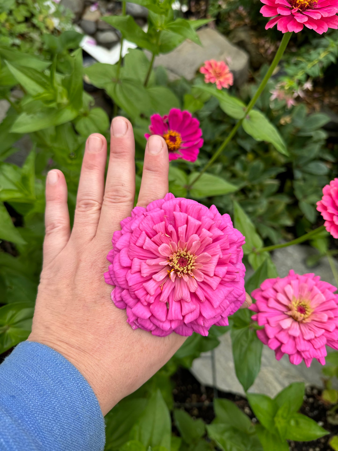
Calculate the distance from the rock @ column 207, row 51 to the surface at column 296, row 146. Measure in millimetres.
approx. 257 mm
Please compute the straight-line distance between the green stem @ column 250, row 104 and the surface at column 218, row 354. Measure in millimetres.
approx. 362 mm
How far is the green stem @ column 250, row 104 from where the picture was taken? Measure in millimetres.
approx. 360 mm
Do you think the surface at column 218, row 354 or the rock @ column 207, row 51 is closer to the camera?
the surface at column 218, row 354
